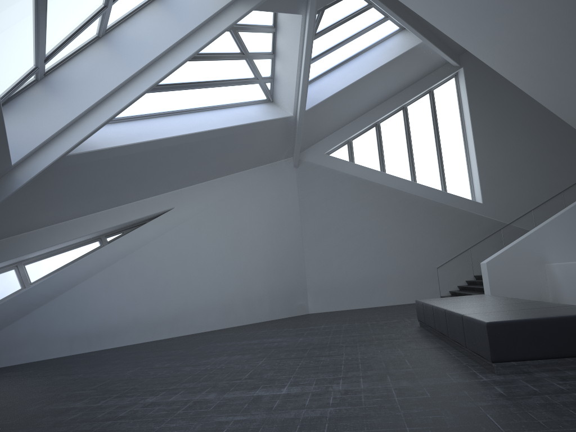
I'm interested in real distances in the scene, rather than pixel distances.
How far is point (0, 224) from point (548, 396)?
10.7 meters

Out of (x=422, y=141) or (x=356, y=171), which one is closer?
(x=356, y=171)

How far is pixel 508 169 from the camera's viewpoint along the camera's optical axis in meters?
20.7

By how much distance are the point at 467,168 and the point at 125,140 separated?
1452 cm

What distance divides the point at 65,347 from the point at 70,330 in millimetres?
382

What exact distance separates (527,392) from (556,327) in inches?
45.1

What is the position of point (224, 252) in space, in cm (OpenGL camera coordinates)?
(-199, -116, -1565)

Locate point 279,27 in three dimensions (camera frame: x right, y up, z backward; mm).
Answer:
(-271, 5839, -15480)

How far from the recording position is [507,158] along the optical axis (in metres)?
20.8

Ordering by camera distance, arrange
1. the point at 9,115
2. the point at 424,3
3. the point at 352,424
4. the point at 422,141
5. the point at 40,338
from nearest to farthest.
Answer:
the point at 352,424 → the point at 9,115 → the point at 40,338 → the point at 424,3 → the point at 422,141

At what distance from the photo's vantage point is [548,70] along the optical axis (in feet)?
39.2

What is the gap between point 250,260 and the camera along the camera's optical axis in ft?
54.2

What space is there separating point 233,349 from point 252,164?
877 cm

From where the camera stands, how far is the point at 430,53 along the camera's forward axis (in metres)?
19.8

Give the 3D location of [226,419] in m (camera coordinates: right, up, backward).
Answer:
(-0.56, -1.86, -4.54)

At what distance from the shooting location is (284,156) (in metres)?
18.7

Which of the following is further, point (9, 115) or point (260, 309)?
point (260, 309)

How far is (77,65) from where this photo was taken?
34.4 feet

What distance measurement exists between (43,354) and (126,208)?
4.20 m

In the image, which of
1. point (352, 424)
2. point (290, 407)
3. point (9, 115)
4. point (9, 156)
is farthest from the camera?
point (9, 115)

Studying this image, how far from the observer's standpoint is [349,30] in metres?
17.8

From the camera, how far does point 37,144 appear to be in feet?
33.1

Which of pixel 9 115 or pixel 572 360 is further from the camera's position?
pixel 9 115
